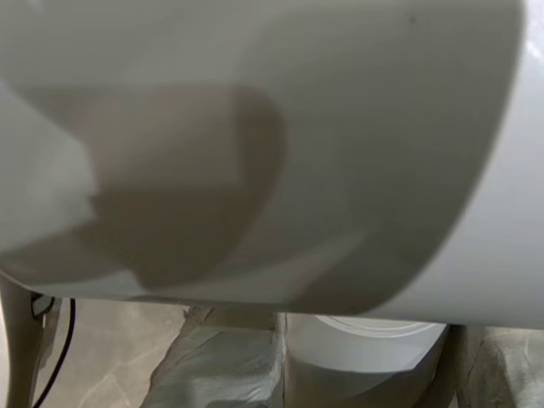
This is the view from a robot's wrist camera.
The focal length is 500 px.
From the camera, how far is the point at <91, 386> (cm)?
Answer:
96.6 cm
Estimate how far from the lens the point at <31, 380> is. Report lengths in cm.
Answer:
76.8 cm
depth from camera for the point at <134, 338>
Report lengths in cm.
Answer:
97.7 cm
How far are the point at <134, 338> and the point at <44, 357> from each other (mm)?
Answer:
198 mm
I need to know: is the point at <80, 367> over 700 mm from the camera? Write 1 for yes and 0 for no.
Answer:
1
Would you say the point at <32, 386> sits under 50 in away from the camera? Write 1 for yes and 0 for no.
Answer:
1
